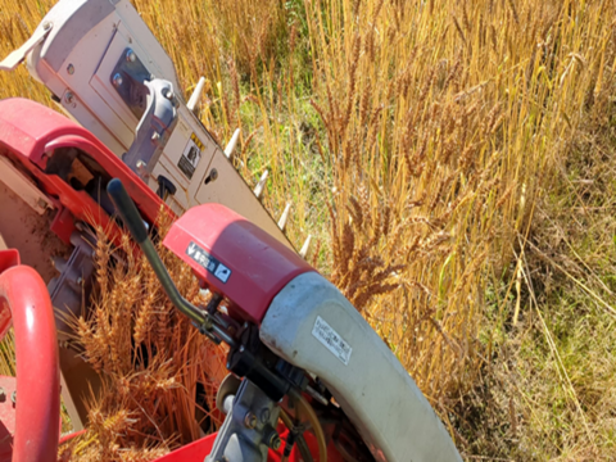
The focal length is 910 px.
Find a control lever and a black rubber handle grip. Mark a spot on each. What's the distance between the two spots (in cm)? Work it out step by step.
Control lever: pixel (157, 263), depth ~ 121.3 cm
Black rubber handle grip: pixel (127, 209), depth ~ 117.0 cm
Offset across the image ~ 7.8 cm
Depth offset = 121.3 - 117.0 = 4.3 cm
Total distance = sqrt(offset across the image**2 + depth offset**2) = sqrt(7.8**2 + 4.3**2) = 8.9 cm
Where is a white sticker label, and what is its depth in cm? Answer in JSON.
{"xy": [331, 340], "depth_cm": 129.2}
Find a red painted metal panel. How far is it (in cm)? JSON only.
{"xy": [235, 257], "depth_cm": 131.2}
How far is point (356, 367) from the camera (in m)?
1.325
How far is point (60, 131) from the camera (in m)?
1.728
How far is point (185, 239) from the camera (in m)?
1.359
